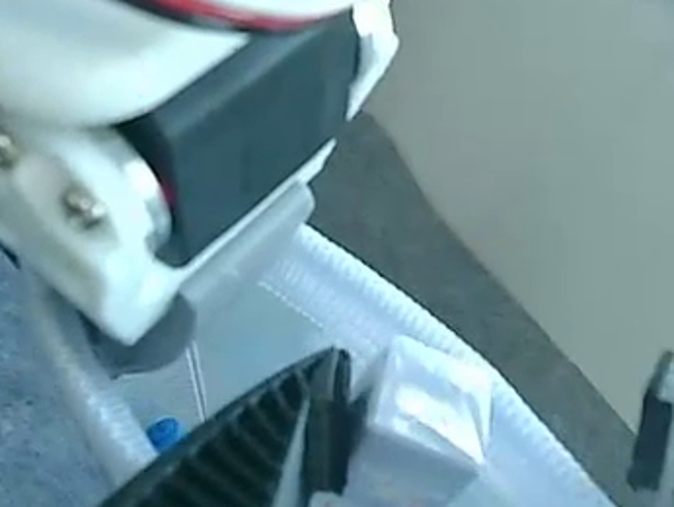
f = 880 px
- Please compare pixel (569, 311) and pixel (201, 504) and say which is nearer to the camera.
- Pixel (201, 504)
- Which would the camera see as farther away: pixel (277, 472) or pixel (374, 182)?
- Pixel (374, 182)
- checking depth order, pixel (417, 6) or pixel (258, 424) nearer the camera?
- Pixel (258, 424)
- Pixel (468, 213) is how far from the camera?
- Approx. 562 millimeters
